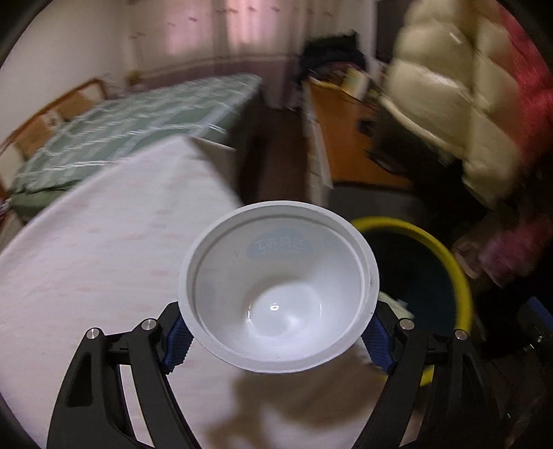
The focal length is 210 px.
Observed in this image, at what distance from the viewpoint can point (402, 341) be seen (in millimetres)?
62

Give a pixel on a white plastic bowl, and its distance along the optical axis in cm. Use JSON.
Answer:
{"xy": [277, 297], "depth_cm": 10.4}

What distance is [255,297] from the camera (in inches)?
4.04

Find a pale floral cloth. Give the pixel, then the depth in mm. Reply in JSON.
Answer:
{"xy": [104, 259], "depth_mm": 182}

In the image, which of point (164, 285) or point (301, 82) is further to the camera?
point (301, 82)

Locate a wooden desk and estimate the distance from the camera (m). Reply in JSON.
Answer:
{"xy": [346, 138], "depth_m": 0.745}

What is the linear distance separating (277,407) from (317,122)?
986 millimetres

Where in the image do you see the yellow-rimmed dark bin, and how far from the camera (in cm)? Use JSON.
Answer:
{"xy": [446, 256], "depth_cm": 24.4}

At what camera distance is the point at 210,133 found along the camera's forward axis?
0.78 meters

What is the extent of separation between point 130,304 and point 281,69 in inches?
110.49

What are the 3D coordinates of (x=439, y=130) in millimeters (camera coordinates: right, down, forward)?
(263, -155, 235)

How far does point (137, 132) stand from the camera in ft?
2.85

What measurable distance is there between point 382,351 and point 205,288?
8.0 cm

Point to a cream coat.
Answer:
[449,104]

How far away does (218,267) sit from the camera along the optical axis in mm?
96

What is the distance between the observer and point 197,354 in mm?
135

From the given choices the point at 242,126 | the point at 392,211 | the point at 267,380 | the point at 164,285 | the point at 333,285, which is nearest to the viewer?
the point at 333,285

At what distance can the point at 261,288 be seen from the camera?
0.10m

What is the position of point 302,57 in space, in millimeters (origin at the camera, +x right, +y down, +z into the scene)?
(319, -1926, 1827)

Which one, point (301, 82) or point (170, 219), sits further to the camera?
point (301, 82)

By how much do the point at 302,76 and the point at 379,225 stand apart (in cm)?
218.8

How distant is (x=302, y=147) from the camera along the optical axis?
189.7cm
